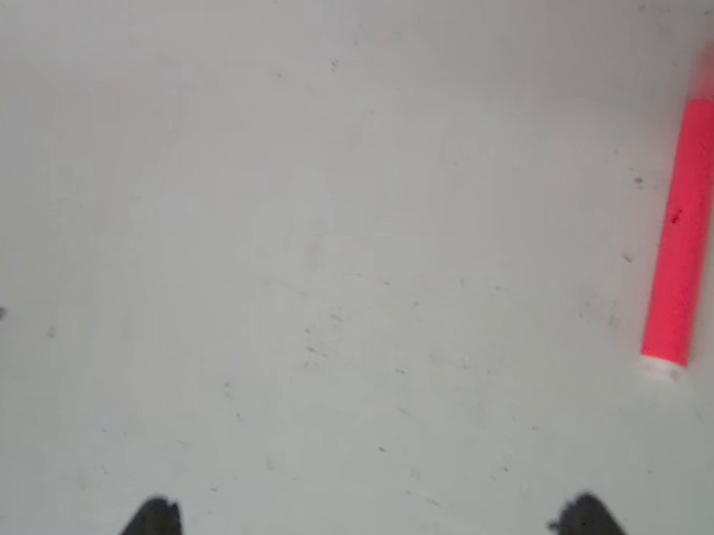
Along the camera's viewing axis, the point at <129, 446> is 32.9 cm out.
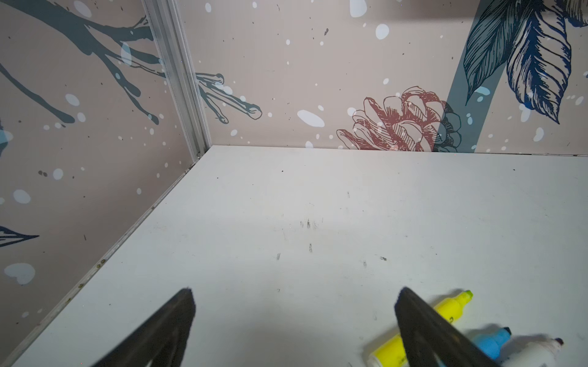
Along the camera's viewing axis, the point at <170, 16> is 38.2 cm out.
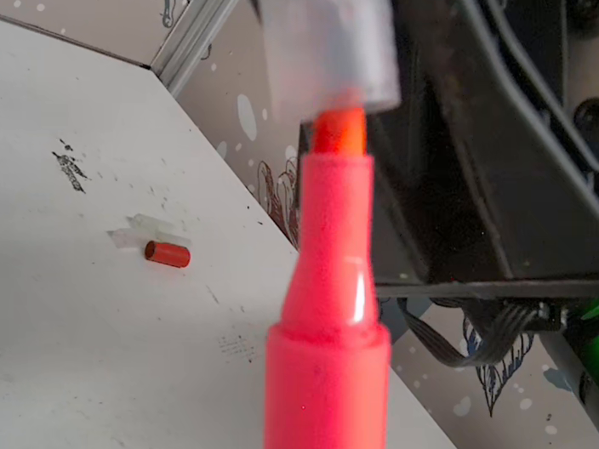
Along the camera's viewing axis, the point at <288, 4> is 6.9 cm out.
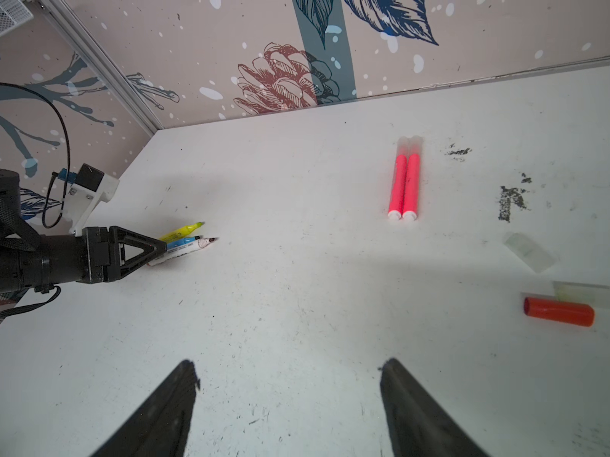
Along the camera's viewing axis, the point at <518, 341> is 23.1 cm out.
